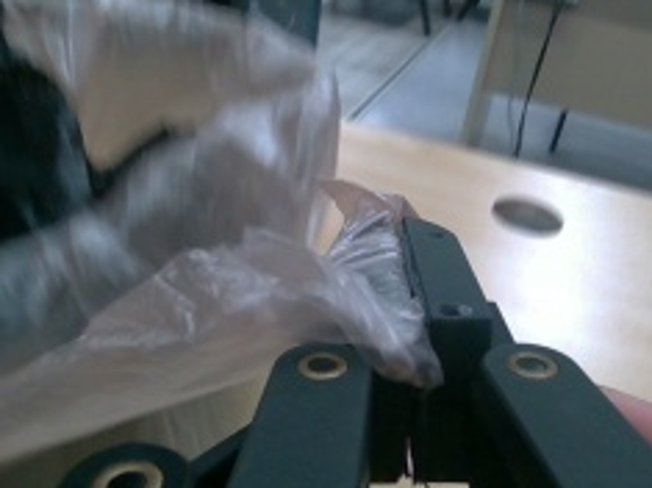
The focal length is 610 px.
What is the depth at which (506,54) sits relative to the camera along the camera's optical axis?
4.954ft

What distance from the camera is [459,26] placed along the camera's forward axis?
3375 millimetres

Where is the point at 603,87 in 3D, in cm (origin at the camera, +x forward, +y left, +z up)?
(146.8, -69.1, 39.0)

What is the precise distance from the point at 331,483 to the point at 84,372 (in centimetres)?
6.7

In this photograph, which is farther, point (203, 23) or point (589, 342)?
point (589, 342)

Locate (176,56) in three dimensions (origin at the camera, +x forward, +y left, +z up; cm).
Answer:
(16.9, 4.2, 5.3)

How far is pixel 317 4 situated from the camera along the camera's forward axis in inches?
75.07

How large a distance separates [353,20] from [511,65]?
190.7 centimetres

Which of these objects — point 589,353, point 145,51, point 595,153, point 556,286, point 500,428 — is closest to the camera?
point 500,428

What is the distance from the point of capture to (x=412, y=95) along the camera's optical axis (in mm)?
2396

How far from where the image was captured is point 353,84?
7.936 ft

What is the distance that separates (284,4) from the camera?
5.770 ft

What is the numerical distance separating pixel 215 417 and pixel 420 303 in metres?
0.178

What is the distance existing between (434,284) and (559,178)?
0.425m

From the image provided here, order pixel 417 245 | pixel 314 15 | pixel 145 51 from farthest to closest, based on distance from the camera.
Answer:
pixel 314 15 → pixel 145 51 → pixel 417 245

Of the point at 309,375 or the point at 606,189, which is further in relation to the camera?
the point at 606,189

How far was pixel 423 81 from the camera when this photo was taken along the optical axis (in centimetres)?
255.8

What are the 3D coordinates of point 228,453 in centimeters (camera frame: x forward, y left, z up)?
(6.5, 1.0, -2.2)

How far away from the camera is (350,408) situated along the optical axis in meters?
0.064

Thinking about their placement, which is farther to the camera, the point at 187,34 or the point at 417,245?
the point at 187,34

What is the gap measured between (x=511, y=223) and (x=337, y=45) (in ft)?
8.522

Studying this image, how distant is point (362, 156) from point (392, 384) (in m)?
0.397

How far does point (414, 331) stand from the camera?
0.081 meters
